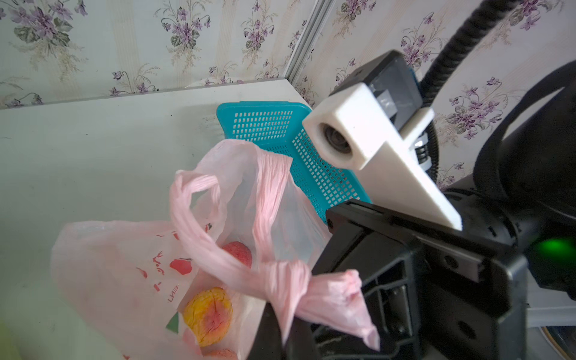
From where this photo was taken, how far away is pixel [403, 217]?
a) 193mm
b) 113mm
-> b
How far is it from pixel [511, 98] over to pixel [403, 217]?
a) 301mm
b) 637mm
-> b
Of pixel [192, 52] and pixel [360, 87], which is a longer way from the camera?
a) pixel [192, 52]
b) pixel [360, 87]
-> a
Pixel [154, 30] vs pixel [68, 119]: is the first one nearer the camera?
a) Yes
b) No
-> b
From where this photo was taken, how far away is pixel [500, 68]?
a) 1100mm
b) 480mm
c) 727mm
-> b
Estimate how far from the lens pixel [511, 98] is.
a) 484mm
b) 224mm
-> a
